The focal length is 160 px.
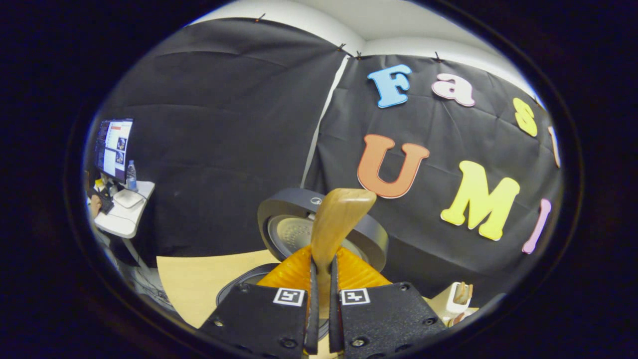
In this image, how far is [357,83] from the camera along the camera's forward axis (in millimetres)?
824

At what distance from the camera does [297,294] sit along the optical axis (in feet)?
0.208

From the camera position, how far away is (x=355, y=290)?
0.214ft

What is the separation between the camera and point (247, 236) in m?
0.947

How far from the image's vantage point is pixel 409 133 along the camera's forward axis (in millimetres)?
651

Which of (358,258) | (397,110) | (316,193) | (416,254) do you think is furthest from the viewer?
(397,110)

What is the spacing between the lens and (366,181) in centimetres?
75.0

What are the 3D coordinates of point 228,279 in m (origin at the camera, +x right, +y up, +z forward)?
(-0.283, -0.339, 0.348)

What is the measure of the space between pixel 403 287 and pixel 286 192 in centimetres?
18.0

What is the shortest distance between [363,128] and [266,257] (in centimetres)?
82.5

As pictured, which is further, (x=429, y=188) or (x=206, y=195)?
(x=206, y=195)

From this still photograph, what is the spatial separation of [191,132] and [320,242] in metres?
1.010

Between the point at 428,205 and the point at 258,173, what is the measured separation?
870 mm

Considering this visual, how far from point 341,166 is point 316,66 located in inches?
29.00

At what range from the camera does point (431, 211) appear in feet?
1.811

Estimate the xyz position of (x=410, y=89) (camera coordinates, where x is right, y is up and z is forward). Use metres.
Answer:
(0.508, 0.595, 0.639)

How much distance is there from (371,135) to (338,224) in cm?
76.7

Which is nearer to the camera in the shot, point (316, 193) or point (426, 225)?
point (316, 193)

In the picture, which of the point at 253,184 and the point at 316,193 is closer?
the point at 316,193

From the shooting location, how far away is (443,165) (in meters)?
0.544

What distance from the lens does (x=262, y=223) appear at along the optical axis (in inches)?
9.24

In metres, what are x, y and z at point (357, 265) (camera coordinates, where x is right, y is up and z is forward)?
(0.027, -0.069, 0.102)

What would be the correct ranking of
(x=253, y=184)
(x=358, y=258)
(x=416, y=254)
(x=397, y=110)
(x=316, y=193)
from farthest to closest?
(x=253, y=184) > (x=397, y=110) > (x=416, y=254) > (x=316, y=193) > (x=358, y=258)
